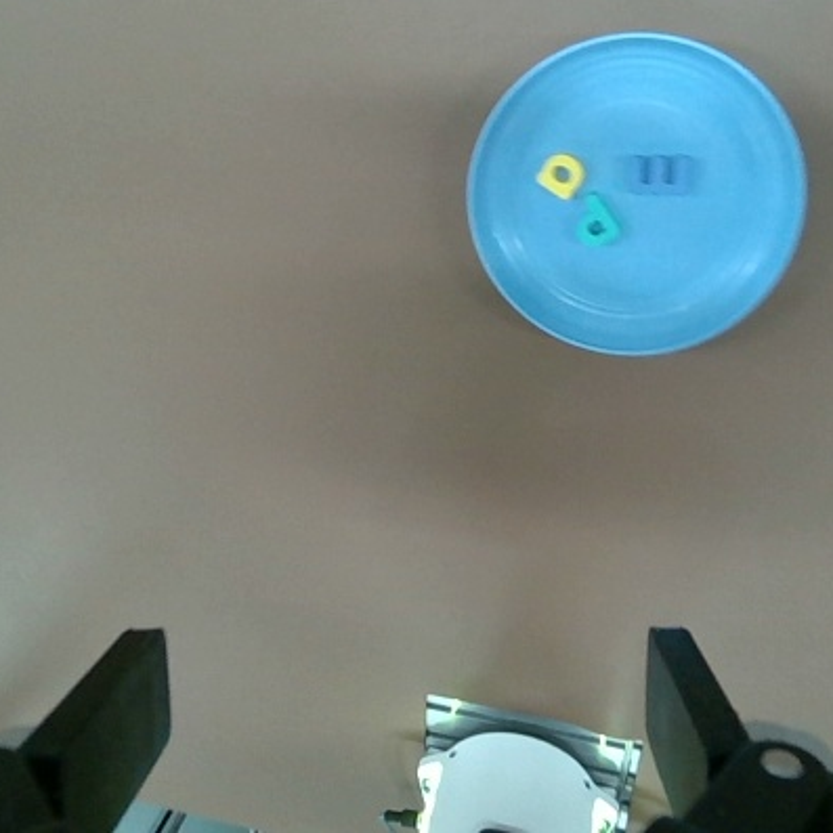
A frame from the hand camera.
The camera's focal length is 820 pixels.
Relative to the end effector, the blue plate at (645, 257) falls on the right.
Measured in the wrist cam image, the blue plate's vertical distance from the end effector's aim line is 83 millimeters up.
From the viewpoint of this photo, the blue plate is 515 millimeters away.
